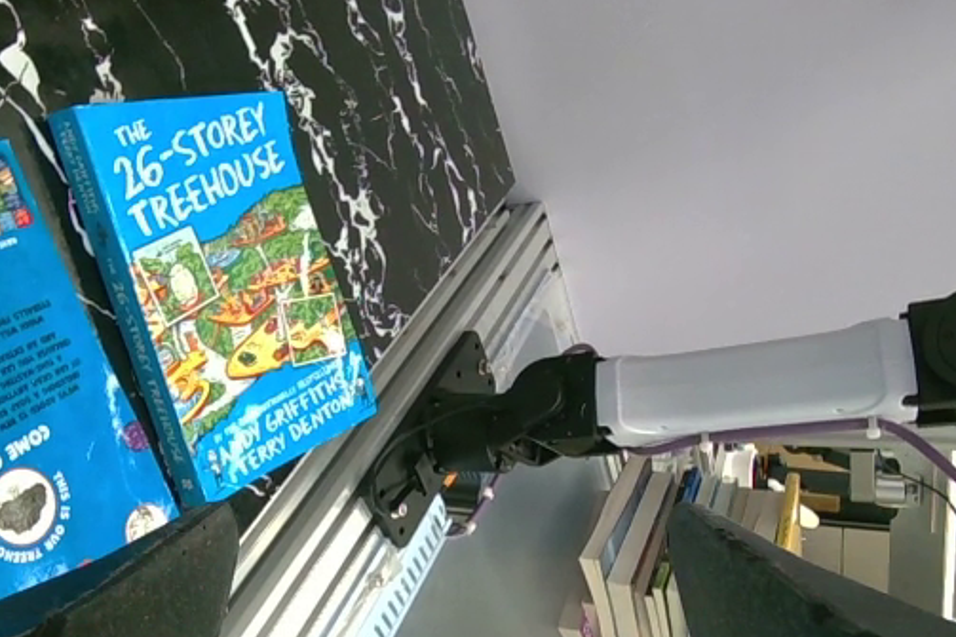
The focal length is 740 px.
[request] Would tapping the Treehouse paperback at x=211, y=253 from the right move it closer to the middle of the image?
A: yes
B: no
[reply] B
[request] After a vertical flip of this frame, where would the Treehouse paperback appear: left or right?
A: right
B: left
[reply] B
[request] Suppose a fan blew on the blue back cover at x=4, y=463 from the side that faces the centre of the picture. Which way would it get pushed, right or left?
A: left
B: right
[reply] A
